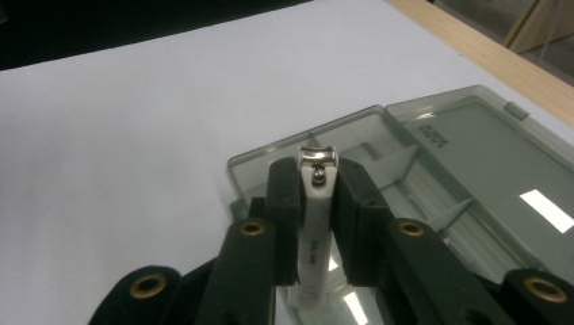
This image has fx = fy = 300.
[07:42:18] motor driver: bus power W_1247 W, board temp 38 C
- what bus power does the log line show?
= the bus power is W_1247 W.
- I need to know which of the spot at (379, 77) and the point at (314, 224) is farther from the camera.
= spot at (379, 77)
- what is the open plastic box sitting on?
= on a white surface
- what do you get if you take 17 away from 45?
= you get 28.
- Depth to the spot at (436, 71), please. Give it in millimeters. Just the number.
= 328
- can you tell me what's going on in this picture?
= a black gripper is holding a nail clipper with a white body upright between its fingers. behind it there's an open, see-through plastic box with compartments, sitting on a white surface.
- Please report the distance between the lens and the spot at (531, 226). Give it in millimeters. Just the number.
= 212
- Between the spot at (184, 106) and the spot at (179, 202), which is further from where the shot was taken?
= spot at (184, 106)
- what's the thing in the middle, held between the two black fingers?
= it's a nail clipper.
